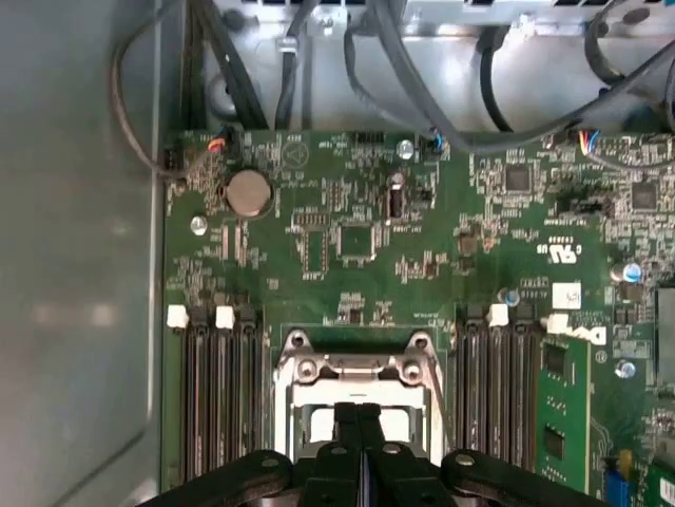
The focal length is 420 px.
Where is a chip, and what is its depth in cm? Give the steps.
Pixel: (643, 192)
Edge pixels: (644, 182), (644, 209)
Apparent size = 209 − 182 = 27 px
True size ≈ 1.3 cm
Depth = focal length × true size / apparent size = 420 × 1.3 / 27 = 20.2 cm
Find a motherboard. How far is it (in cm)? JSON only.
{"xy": [486, 296], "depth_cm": 19.0}
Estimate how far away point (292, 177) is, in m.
0.19
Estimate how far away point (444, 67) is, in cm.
20.4
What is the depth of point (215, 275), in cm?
19.2
